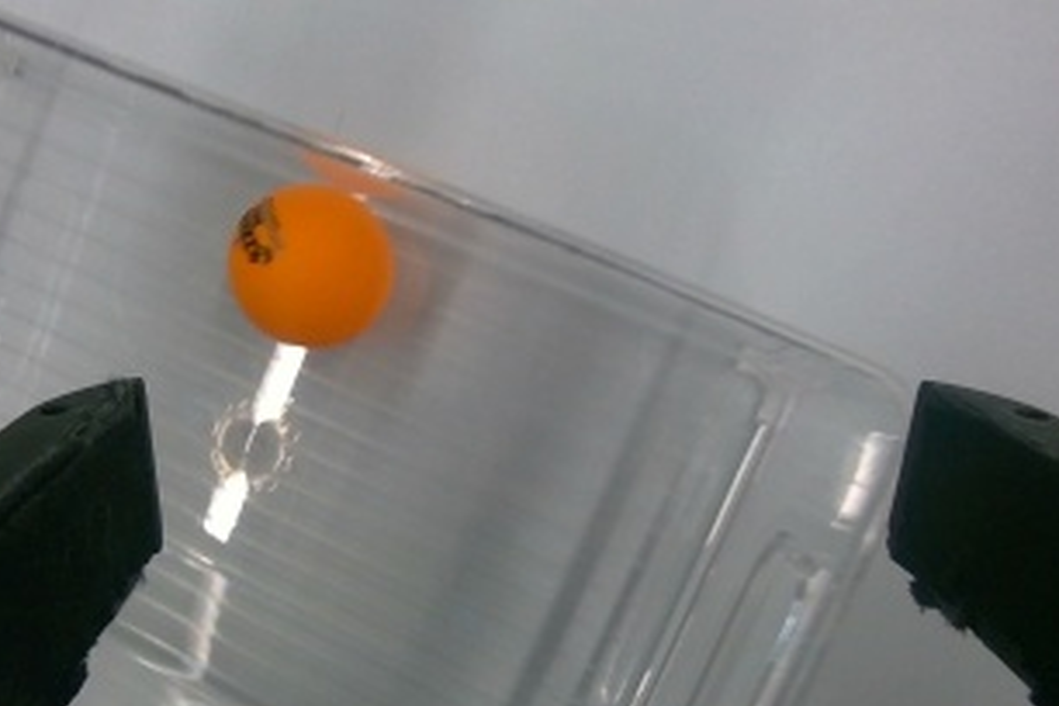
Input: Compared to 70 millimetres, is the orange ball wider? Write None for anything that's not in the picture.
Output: no
